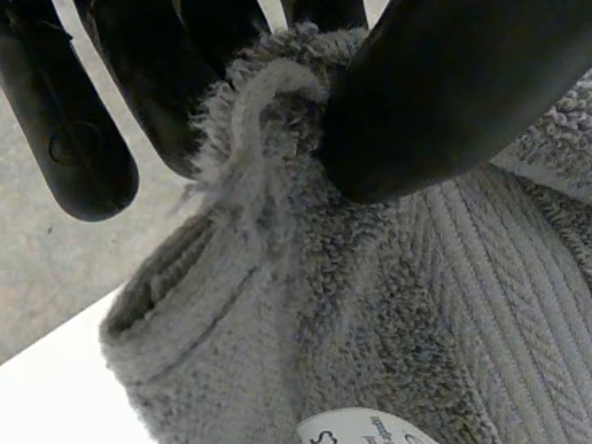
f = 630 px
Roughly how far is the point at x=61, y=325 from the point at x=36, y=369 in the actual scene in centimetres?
8.5 centimeters.
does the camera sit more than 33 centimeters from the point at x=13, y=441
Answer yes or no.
Yes.
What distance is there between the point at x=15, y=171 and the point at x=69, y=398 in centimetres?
26.9 centimeters.
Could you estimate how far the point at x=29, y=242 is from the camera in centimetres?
69.4 centimeters.
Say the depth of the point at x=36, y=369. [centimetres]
63.6 centimeters.
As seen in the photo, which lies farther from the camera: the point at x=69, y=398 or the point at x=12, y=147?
The point at x=12, y=147.
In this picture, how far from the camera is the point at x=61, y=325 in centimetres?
71.5 centimeters.
